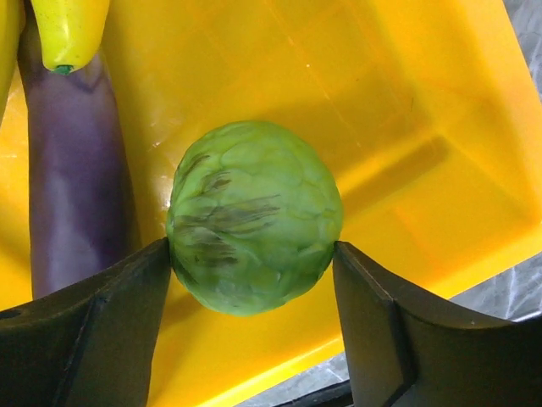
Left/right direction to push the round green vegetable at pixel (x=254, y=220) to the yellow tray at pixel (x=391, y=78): right.
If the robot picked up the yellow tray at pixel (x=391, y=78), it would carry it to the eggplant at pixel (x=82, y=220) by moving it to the left in the frame.
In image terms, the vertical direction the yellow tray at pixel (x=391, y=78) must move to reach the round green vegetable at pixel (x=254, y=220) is down.
